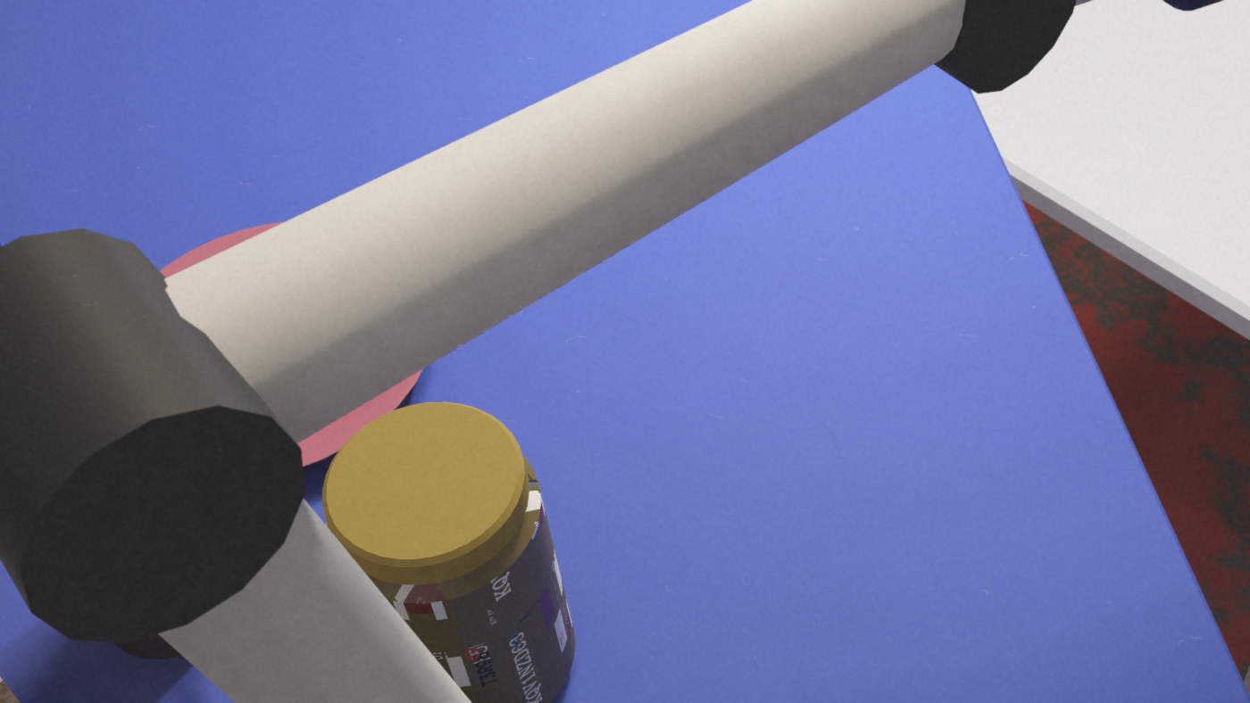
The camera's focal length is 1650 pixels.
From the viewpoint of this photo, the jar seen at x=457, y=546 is 22.5 inches away.
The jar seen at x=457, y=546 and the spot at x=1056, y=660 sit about 9.9 inches from each other.
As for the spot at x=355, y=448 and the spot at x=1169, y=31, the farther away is the spot at x=1169, y=31.
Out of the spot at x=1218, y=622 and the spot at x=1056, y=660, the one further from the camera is the spot at x=1218, y=622.
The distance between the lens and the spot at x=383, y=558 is 22.5 inches.
